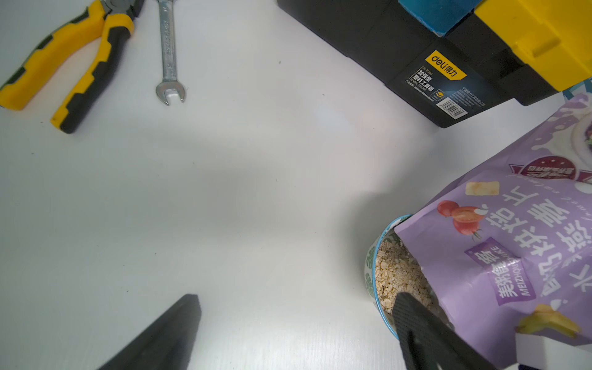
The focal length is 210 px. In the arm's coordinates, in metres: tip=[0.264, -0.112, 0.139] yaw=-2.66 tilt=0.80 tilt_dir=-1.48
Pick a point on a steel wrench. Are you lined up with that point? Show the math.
Steel wrench: pixel (169, 85)
Where the gripper would land if lowered straight down: (250, 269)
Offset right in the image: about -0.092 m
Offset up in the image: about 0.173 m
Image right, in the arm's axes = (cos(yaw), sin(yaw)) = (cos(-2.66), sin(-2.66)) = (-0.886, -0.463)
Image up, in the arm's axes = (-sin(yaw), cos(yaw)) = (0.463, -0.886)
Move = offset right * image right + offset up * image up = -0.092 * (-0.886, -0.463) + 0.173 * (0.463, -0.886) = (0.162, -0.111) m
New position = tip + move = (0.264, -0.112) + (0.162, -0.111) = (0.426, -0.223) m
Distance to move = sqrt(0.162^2 + (-0.111)^2) = 0.196 m
Lined up (within 0.02 m)? 0.196 >= 0.02, so no
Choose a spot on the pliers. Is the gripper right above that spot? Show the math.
Pliers: pixel (105, 21)
Where the gripper would land if lowered straight down: (250, 269)
Offset right in the image: about -0.150 m
Offset up in the image: about 0.217 m
Image right, in the arm's axes = (cos(yaw), sin(yaw)) = (cos(-2.66), sin(-2.66)) = (-0.886, -0.463)
Image up, in the arm's axes = (-sin(yaw), cos(yaw)) = (0.463, -0.886)
Move = offset right * image right + offset up * image up = -0.150 * (-0.886, -0.463) + 0.217 * (0.463, -0.886) = (0.233, -0.123) m
New position = tip + move = (0.264, -0.112) + (0.233, -0.123) = (0.497, -0.235) m
Distance to move = sqrt(0.233^2 + (-0.123)^2) = 0.263 m
Lined up (within 0.02 m)? 0.263 >= 0.02, so no
